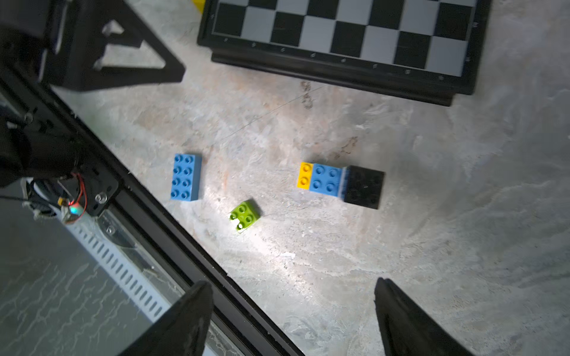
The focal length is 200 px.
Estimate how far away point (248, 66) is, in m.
0.298
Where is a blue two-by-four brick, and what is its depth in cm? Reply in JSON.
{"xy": [187, 169], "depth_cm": 29.1}
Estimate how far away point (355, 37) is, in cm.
25.4
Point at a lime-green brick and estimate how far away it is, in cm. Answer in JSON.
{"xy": [244, 215], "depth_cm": 28.9}
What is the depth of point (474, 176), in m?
0.285
